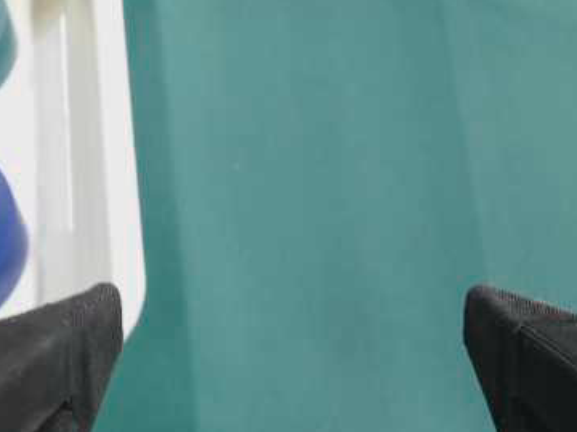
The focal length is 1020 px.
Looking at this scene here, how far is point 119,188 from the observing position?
1.045 ft

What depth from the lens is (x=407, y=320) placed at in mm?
340

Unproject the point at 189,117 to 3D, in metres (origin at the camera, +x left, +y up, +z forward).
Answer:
(0.037, 0.037, 0.389)

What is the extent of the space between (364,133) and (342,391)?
10.5 centimetres

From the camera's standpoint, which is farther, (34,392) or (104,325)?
(104,325)

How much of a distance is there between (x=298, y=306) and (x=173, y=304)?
42 millimetres

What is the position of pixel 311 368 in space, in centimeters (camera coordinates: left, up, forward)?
(-0.8, -5.0, 33.1)

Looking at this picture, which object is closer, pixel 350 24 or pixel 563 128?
pixel 563 128

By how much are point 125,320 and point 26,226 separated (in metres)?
0.080

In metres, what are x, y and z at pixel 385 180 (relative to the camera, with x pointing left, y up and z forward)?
(-0.035, 0.013, 0.372)

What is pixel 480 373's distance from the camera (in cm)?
16.0

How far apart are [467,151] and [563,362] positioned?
0.263 m

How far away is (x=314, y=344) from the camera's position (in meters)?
0.336

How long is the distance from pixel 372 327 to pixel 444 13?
5.78 inches

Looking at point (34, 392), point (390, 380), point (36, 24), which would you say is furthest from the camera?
point (36, 24)

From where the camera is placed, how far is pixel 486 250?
1.164 ft

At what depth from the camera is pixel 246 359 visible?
0.333 meters

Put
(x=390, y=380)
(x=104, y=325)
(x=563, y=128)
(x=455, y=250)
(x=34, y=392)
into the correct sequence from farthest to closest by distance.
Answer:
(x=563, y=128)
(x=455, y=250)
(x=390, y=380)
(x=104, y=325)
(x=34, y=392)

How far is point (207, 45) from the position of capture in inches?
16.14

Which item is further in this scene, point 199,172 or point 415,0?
point 415,0

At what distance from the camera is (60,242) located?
35.7cm

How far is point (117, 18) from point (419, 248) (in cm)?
13.3

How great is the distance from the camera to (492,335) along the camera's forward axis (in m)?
0.151
